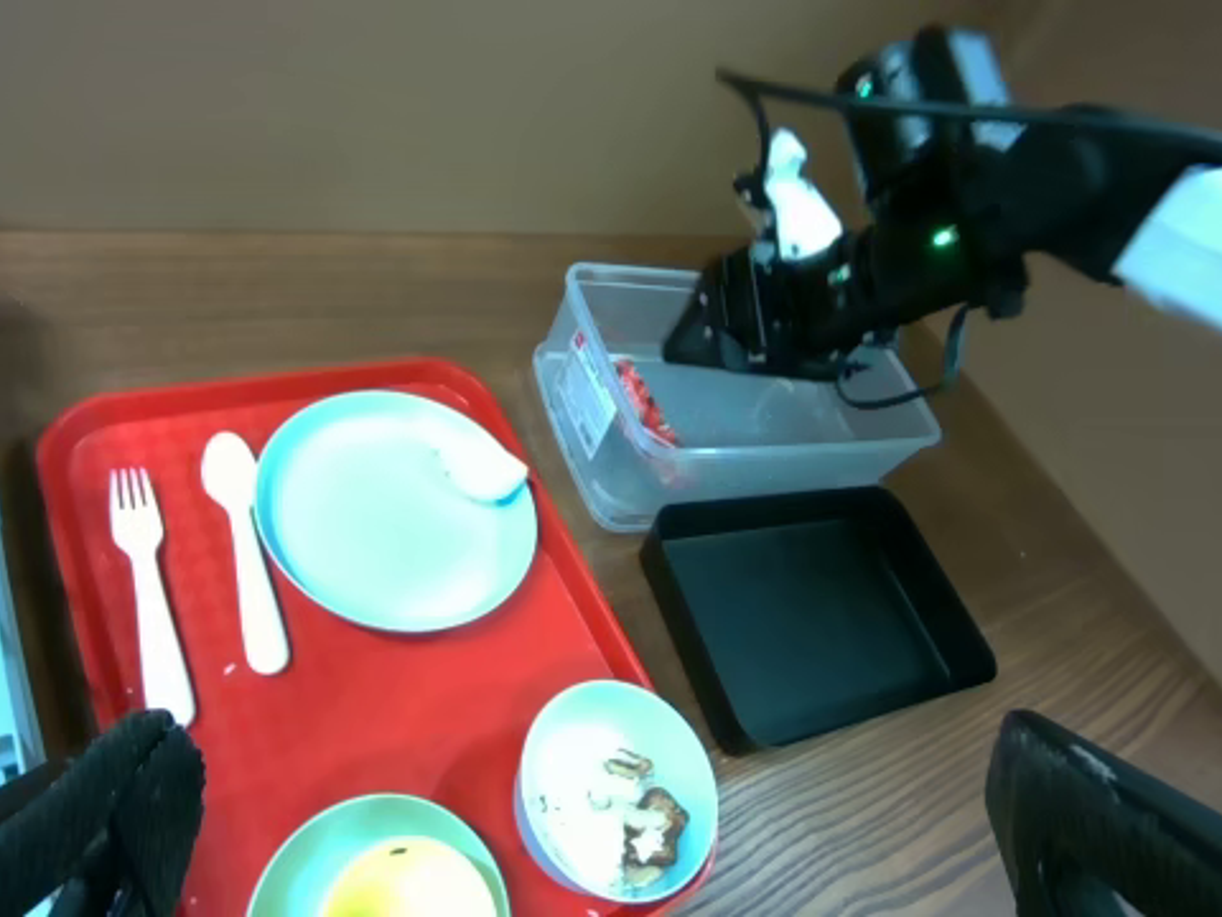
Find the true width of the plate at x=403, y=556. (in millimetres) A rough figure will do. 181
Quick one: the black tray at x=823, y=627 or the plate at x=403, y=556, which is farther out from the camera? black tray
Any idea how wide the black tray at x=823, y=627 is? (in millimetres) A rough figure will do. 181
